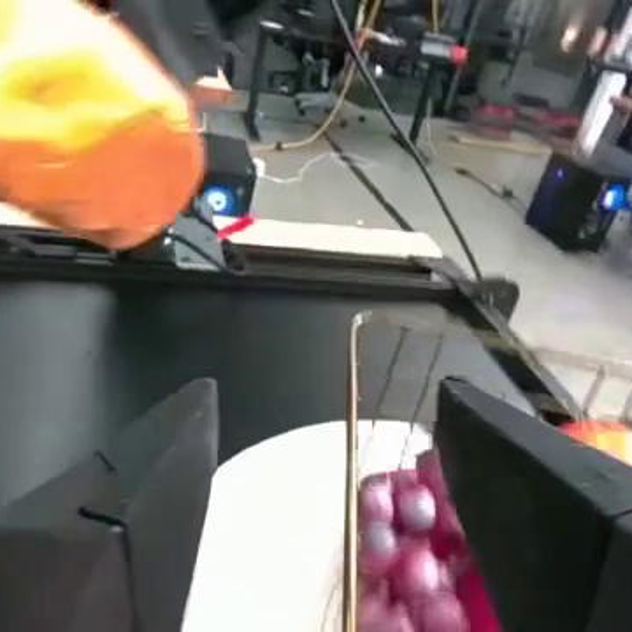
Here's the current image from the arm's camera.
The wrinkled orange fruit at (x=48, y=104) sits 4.6 inches from the gripper's fingertips.
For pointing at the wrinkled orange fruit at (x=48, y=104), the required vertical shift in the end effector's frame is up.
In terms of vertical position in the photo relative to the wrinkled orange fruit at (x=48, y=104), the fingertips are further down.
